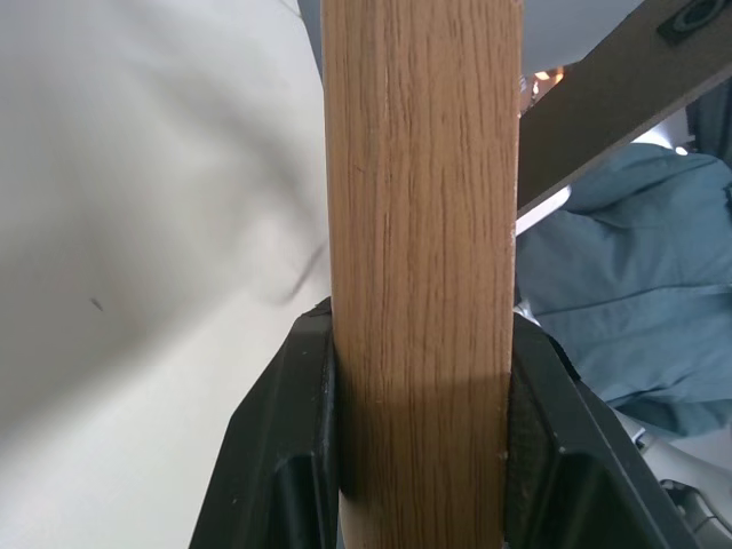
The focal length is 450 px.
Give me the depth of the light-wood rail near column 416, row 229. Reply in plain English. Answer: Somewhere near 0.067 metres.
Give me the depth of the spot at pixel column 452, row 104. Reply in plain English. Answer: Somewhere near 0.066 metres.
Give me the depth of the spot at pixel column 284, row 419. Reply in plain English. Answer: Somewhere near 0.061 metres.
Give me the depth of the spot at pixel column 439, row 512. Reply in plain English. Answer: Somewhere near 0.073 metres.
